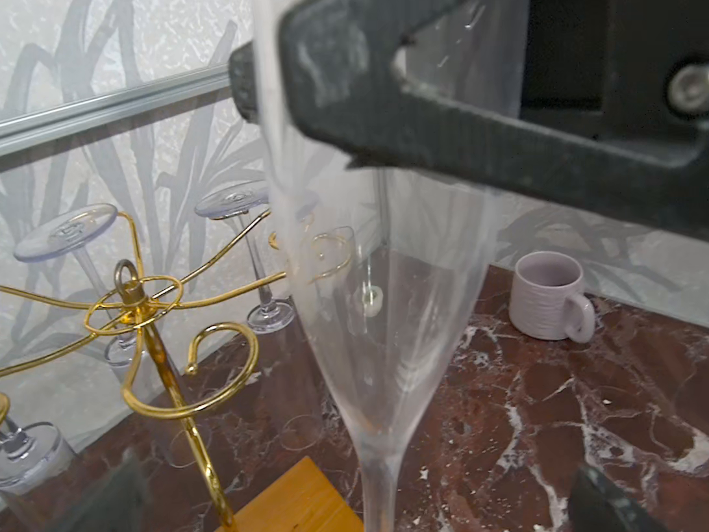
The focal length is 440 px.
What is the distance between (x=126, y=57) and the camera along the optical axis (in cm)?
56.6

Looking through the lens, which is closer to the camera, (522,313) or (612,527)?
(612,527)

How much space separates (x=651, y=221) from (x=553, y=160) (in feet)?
0.064

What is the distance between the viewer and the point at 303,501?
48.0 cm

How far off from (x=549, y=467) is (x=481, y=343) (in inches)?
7.61

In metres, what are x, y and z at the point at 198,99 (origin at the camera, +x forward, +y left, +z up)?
(0.655, 0.239, 0.240)

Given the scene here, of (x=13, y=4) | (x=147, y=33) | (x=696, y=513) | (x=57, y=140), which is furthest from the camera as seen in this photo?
(x=147, y=33)

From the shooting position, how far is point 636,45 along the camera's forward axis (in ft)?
0.229

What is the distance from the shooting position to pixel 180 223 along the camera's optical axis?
68.3cm

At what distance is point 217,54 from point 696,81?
70.9cm

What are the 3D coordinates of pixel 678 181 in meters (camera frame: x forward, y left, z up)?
(0.066, -0.049, 0.012)

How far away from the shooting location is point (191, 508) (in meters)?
0.515

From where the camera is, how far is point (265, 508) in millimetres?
479

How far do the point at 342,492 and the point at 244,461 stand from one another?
0.441 ft

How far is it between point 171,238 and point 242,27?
333 mm

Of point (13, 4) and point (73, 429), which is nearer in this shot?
point (13, 4)

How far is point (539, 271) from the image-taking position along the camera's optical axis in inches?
26.25

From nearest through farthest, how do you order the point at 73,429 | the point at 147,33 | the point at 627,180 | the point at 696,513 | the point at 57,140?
the point at 627,180 < the point at 696,513 < the point at 57,140 < the point at 147,33 < the point at 73,429

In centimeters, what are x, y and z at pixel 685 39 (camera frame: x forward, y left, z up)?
(6.4, -5.0, 3.2)

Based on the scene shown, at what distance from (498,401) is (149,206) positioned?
550mm

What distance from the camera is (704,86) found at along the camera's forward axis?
0.064 m

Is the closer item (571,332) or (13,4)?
(13,4)

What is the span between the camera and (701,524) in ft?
1.395
